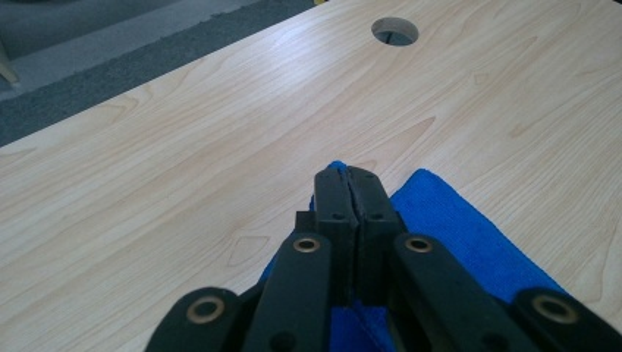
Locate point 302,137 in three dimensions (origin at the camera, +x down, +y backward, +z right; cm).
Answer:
(-3.1, -25.5, -0.7)

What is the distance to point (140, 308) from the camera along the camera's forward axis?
18.7cm

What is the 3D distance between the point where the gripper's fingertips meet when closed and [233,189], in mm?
133

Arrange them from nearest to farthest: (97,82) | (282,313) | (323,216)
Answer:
(282,313), (323,216), (97,82)

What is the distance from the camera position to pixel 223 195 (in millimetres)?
226

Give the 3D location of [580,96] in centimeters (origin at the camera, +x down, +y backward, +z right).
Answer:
(-7.3, -28.8, 24.5)

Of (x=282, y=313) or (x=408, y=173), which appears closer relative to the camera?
(x=282, y=313)

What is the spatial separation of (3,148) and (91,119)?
0.207 ft

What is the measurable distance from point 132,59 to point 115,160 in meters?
1.114

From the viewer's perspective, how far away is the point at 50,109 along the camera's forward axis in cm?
101.4

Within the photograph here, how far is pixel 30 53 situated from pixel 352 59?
1.395 metres

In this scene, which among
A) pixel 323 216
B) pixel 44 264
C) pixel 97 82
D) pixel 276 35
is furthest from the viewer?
pixel 97 82

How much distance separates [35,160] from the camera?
238mm

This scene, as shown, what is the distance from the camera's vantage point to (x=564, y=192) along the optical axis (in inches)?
9.23

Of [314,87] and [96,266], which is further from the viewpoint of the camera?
[314,87]

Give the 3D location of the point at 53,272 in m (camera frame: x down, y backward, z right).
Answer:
(0.060, -0.196, -0.160)

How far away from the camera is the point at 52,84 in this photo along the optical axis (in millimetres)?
1073

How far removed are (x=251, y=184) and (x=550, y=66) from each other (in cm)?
30.8

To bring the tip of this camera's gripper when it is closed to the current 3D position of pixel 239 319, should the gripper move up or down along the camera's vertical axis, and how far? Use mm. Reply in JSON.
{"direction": "down", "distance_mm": 19}

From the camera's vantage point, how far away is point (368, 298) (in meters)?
0.083

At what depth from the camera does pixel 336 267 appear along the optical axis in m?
0.082

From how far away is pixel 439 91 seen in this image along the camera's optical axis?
28.6 centimetres

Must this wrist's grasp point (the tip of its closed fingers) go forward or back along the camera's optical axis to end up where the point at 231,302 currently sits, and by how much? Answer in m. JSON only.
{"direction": "back", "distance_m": 0.053}

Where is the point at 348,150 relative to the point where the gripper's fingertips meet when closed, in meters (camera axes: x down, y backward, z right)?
(-0.028, -0.136, 0.019)

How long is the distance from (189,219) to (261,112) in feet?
0.348

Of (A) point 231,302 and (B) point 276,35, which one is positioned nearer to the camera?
(A) point 231,302

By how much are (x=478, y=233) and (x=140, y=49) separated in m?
1.325
